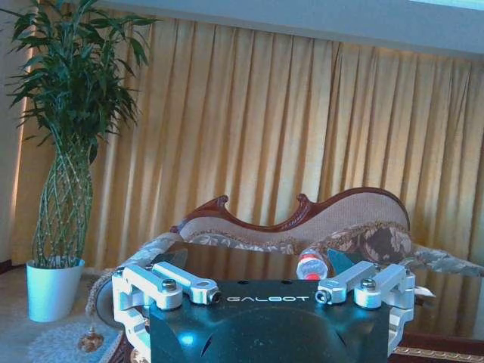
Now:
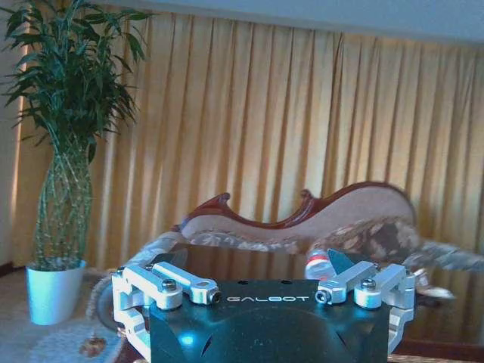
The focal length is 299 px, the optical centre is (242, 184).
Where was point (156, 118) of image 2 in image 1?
[157, 121]
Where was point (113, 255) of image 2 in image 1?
[112, 255]
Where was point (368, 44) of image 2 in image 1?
[366, 54]
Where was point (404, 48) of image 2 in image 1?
[401, 58]
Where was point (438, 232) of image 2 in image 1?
[431, 238]
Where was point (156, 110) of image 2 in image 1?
[157, 112]
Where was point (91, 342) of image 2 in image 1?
[89, 338]
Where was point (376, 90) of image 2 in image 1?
[374, 98]
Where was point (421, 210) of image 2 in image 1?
[415, 216]
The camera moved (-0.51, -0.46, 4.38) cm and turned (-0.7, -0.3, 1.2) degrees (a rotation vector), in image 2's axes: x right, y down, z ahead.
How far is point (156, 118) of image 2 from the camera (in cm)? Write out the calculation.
In image 1: (157, 121)
Lens distortion: small
With the camera's turn undone = (157, 121) rotated by (0.7, 0.3, -1.2) degrees = (157, 119)
Parallax in x = 157 − 156 = 1 px, too small to triangulate
Depth by eye ≈ 257.2 cm
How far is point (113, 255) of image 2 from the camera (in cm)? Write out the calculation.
In image 1: (112, 255)
Lens distortion: small
With the camera's turn undone = (112, 255) rotated by (0.7, 0.3, -1.2) degrees = (116, 254)
Parallax in x = 116 − 113 = 3 px, too small to triangulate
Depth by eye ≈ 259.8 cm
